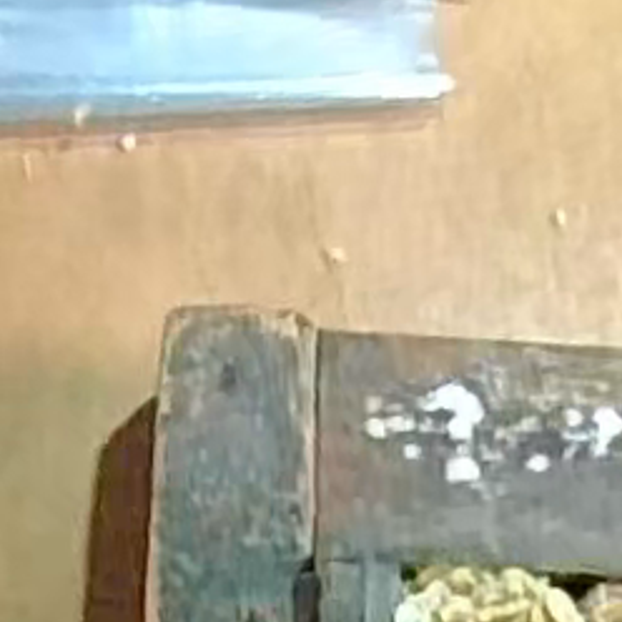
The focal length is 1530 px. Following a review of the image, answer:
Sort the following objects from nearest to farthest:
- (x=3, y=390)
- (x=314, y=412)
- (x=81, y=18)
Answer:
1. (x=314, y=412)
2. (x=3, y=390)
3. (x=81, y=18)

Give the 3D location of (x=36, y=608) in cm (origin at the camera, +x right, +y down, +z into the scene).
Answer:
(-9.5, 10.2, 53.1)

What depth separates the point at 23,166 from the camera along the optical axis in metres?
0.592

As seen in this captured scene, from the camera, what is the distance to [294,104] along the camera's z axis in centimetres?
61.5

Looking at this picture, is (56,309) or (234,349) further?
(56,309)

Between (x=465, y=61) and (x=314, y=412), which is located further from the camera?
(x=465, y=61)

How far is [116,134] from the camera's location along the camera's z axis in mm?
602

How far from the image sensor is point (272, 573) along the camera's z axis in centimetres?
47.3

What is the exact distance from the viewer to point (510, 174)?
608mm

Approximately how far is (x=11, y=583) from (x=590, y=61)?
0.310m

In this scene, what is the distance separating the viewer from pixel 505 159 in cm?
61.0

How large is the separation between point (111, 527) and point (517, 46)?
0.844 ft

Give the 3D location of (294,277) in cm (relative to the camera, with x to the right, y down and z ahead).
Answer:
(-0.6, -1.3, 58.7)

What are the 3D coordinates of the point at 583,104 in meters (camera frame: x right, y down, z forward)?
(0.109, -0.084, 0.624)

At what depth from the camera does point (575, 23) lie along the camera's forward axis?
2.094 feet

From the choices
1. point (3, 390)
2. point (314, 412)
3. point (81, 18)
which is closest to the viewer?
point (314, 412)

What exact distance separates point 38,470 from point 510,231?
0.661ft

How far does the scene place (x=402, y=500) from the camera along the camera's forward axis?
19.53 inches

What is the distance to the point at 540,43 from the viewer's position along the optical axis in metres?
0.633

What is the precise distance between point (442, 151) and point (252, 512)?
19.2 centimetres

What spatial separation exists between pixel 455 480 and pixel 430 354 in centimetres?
4.2

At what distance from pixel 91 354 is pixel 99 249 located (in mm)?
43

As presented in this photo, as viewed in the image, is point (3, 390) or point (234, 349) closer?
point (234, 349)
